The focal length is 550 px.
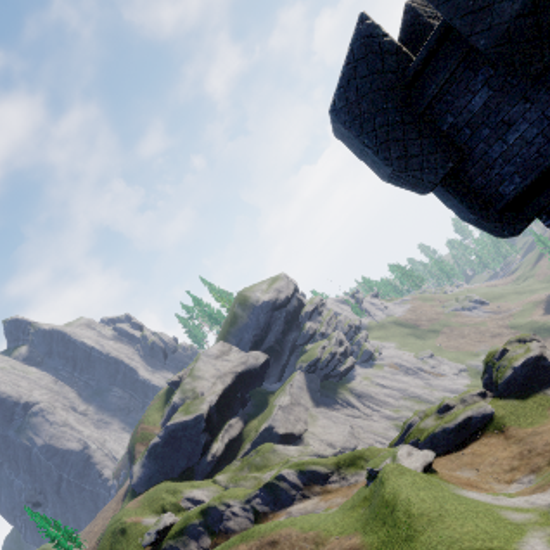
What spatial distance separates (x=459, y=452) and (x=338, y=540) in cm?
1530

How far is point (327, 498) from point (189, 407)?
32844mm

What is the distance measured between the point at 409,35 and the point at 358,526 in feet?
97.9

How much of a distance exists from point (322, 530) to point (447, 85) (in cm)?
3335

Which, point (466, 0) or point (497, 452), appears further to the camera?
point (497, 452)

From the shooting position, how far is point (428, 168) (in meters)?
7.90

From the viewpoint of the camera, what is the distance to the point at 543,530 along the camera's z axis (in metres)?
27.2

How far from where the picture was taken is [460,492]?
108 ft

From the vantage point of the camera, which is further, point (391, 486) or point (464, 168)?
point (391, 486)

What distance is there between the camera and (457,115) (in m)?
7.65

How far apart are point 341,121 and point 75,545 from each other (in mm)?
64823

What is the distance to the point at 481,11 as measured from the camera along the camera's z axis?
638cm

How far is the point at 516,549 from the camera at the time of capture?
2519cm

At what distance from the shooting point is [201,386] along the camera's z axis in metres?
77.2

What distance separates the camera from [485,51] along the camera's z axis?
6.56m

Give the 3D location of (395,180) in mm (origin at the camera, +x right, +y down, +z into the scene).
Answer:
(1830, -1341, 8766)

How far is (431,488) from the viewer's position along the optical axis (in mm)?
32060

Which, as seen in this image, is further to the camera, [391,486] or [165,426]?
[165,426]

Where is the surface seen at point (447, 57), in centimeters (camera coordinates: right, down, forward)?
(212, -257, 734)

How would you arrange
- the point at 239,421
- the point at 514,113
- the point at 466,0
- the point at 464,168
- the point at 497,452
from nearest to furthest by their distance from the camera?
the point at 466,0 < the point at 514,113 < the point at 464,168 < the point at 497,452 < the point at 239,421

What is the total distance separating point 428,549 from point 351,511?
33.5 ft

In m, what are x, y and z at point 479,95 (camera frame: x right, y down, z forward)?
(2.56, -2.14, 7.36)

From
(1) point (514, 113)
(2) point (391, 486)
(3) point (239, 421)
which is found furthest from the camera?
(3) point (239, 421)
